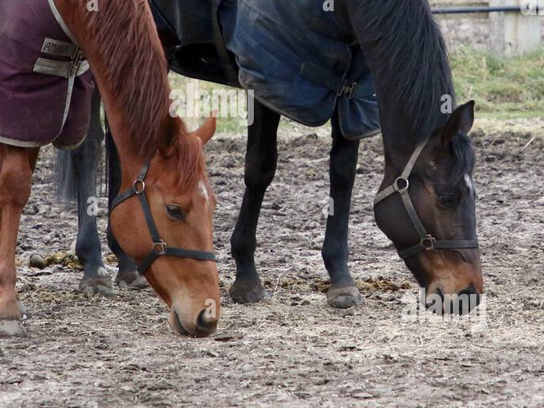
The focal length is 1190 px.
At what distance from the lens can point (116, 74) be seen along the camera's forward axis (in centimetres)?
388

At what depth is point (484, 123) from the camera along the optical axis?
8.25 m

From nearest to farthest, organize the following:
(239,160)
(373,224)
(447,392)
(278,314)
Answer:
(447,392), (278,314), (373,224), (239,160)

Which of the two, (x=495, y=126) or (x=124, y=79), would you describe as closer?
(x=124, y=79)

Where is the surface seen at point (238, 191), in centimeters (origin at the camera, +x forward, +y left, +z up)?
(667, 19, 7)

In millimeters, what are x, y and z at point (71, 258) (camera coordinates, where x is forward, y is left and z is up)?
(5481, 926, -252)

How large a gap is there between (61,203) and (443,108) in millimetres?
1950

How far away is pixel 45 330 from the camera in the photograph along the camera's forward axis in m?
4.36

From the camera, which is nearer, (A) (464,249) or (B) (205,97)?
(A) (464,249)

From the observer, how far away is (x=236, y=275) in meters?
5.00

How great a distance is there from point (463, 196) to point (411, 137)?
10.5 inches

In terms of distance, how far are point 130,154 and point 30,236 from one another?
2.16 meters

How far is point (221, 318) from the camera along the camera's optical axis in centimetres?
458

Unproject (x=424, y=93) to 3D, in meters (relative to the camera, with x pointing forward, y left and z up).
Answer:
(4.11, -0.53, 0.38)

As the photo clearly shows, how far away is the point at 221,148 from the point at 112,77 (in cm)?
384

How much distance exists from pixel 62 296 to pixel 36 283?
24 cm

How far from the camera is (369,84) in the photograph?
15.2ft

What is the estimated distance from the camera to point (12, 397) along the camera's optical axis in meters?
3.53

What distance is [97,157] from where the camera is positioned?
5.21 meters

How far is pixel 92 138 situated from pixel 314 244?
1250 millimetres

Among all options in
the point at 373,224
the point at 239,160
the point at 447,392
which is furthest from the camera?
the point at 239,160

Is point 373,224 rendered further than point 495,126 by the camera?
No

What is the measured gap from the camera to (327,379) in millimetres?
3768
